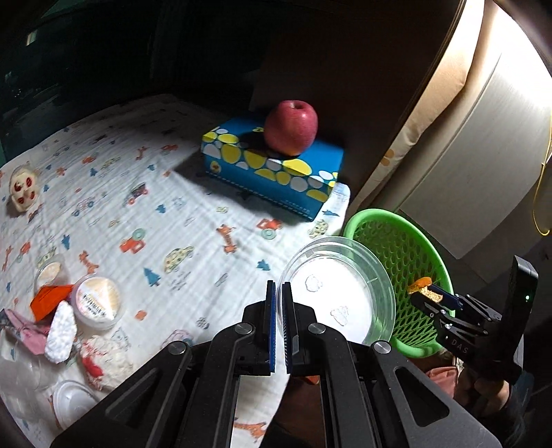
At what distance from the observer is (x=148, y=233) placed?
0.266 m

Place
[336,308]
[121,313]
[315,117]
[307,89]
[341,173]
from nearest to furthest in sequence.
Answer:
[336,308]
[121,313]
[315,117]
[307,89]
[341,173]

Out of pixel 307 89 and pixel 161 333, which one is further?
pixel 307 89

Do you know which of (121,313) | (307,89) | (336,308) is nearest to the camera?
(336,308)

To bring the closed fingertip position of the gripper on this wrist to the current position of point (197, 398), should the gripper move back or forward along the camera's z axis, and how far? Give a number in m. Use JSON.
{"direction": "back", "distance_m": 0.088}

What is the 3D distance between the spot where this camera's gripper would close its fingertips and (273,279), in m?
0.146

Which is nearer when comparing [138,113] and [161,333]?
[161,333]

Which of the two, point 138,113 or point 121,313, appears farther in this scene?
point 138,113

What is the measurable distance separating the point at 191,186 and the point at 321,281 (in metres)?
0.286

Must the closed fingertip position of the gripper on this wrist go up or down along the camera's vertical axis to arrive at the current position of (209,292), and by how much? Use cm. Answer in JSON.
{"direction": "down", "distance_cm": 3.6}

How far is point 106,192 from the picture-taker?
11.07 inches

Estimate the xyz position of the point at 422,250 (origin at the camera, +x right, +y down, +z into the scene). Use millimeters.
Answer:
(305, 33, 365)

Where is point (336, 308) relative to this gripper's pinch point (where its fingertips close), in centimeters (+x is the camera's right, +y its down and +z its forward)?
(4.4, 1.8, 1.1)

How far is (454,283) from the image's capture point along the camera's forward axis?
2.249 feet

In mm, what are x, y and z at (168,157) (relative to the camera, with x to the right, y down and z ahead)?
(-216, -156, 372)

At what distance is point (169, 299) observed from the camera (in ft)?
0.732

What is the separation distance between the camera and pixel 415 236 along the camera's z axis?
36.7 cm

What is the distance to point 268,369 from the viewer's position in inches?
2.59

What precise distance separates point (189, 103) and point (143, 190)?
44.0cm

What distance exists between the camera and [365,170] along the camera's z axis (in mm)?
405

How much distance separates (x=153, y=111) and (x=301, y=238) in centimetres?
56.9

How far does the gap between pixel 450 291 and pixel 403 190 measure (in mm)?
460

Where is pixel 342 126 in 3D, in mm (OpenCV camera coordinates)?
(130, -211, 365)

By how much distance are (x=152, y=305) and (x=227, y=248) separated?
0.129m

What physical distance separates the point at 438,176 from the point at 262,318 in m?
0.693

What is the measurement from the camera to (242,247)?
0.963 ft

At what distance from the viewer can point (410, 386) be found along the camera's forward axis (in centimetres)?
4.6
